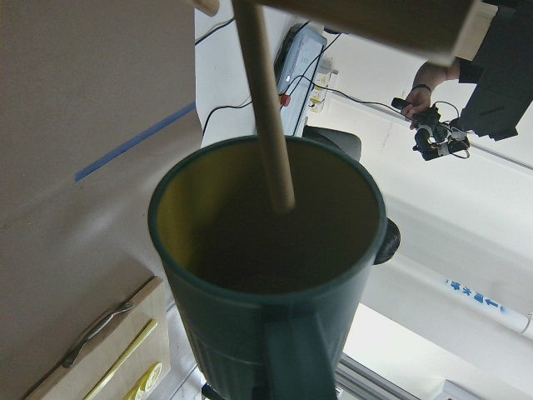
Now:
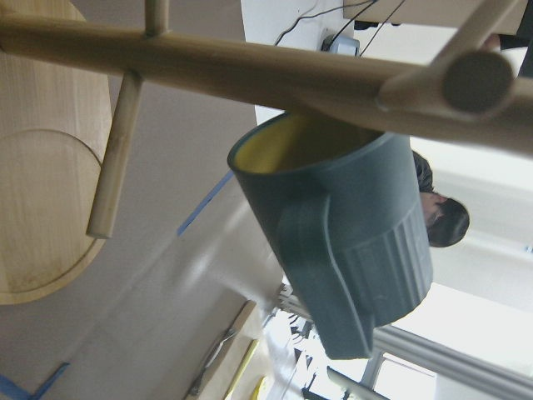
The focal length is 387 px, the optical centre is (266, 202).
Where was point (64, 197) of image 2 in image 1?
out of view
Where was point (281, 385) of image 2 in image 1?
[178, 376]
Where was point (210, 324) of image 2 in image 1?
[102, 292]
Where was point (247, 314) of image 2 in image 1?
[150, 290]
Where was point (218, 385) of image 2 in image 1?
[100, 361]
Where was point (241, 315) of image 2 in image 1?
[143, 290]
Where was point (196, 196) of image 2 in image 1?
[107, 141]
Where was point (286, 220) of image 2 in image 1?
moved
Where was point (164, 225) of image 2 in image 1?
[59, 163]
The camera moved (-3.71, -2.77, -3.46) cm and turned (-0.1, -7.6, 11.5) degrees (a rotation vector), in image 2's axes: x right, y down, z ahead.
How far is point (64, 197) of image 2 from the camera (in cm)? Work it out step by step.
Match in image 1: out of view, so can't triangulate
Depth by eye ≈ 29.0 cm
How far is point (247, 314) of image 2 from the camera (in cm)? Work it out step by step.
Match in image 1: (150, 290)
Lens distortion: small
Without the rotation = (150, 290) rotated by (0.1, 7.6, -11.5) degrees = (223, 303)
Shift in x = 223 − 247 = -24 px
Pixels from centre = 223 − 266 = -43 px
Depth = (focal length × move right − pixels from centre × move ahead) ÷ shift = (387 × (-3.71) − (-43) × (-3.46)) ÷ (-24) = (-1435.77 − 148.78) ÷ (-24) = -1584.55 ÷ (-24) = 66.0 cm
